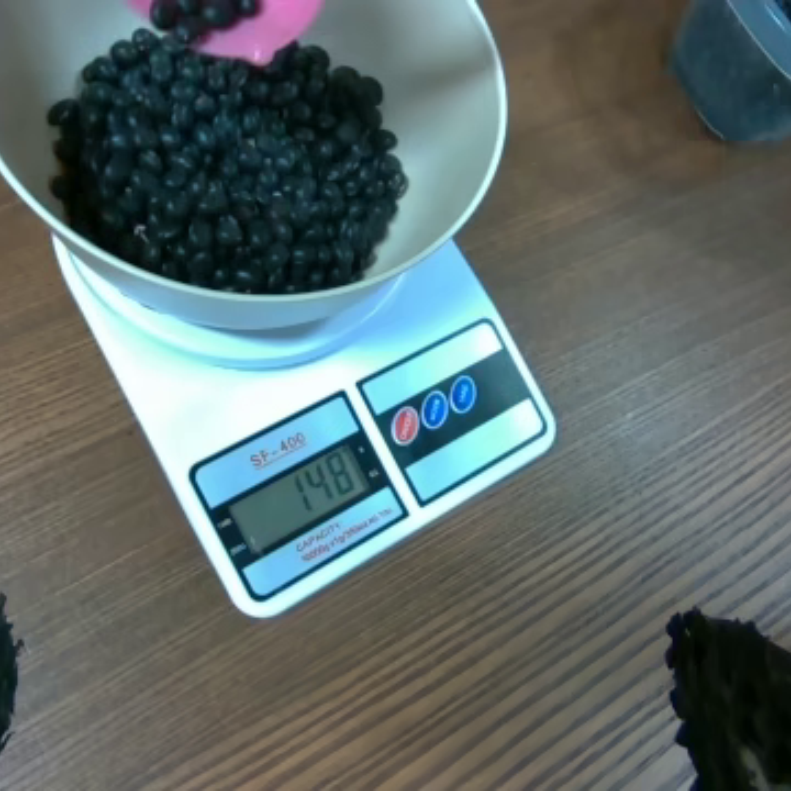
(1) Between the round white smooth-sided bowl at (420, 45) and the pink scoop, which sits closer to the tool tip?
Solution: The pink scoop
(2) whats the distance to the scale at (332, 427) from the gripper fingers
Solution: 18.1 cm
